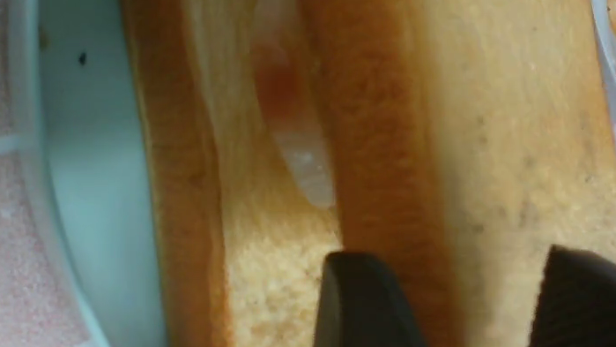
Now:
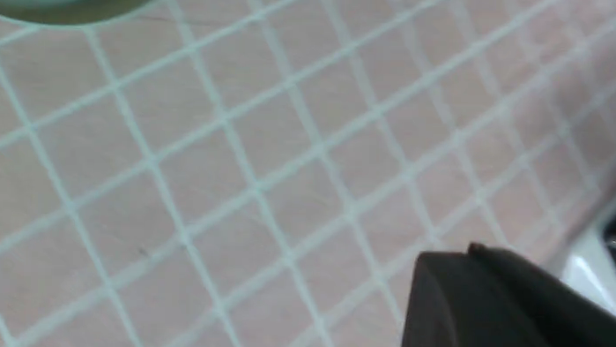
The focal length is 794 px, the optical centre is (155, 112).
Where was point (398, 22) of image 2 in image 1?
out of view
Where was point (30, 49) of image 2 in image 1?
out of view
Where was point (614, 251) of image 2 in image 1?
out of view
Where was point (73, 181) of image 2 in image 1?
out of view
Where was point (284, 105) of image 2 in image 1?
out of view
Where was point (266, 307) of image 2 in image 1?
out of view
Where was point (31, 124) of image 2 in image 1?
out of view
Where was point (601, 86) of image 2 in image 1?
out of view
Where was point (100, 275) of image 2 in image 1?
out of view
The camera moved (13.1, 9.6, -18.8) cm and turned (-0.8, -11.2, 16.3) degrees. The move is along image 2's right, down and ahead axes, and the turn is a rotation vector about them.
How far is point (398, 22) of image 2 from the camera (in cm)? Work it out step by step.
Match in image 1: out of view, so can't triangulate
Estimated depth ~ 46.7 cm
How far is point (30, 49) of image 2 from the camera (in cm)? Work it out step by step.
Match in image 1: out of view, so can't triangulate
Estimated depth ~ 35.2 cm
